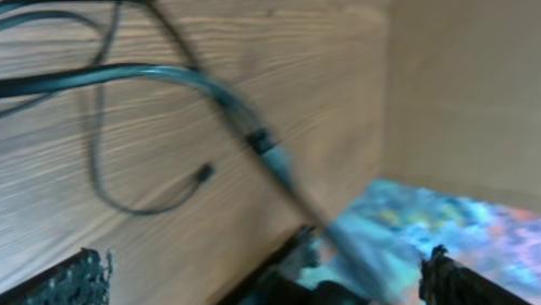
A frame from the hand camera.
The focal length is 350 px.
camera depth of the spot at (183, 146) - 38.7 cm
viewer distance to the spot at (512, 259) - 86.7 cm
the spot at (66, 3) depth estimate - 26.6 cm
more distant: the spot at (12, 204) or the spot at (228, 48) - the spot at (228, 48)
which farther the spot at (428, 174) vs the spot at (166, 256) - the spot at (428, 174)
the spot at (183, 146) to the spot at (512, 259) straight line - 87.9 cm
